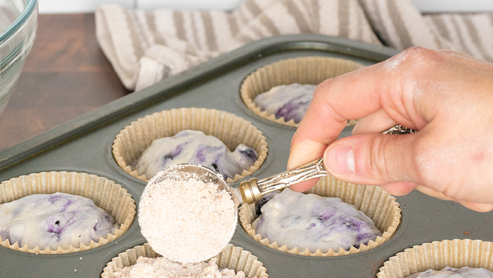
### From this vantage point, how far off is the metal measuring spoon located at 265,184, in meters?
The metal measuring spoon located at 265,184 sits about 0.496 m away.

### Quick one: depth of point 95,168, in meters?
I'd say 0.570 m.

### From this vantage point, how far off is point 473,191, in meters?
It's roughly 0.446 m from the lens.

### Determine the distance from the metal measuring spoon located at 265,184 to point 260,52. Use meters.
It's about 0.192 m.

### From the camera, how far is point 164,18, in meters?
About 0.749 m.

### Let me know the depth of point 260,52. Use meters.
The depth is 0.675 m.

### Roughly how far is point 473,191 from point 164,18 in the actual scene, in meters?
That's roughly 0.338 m.

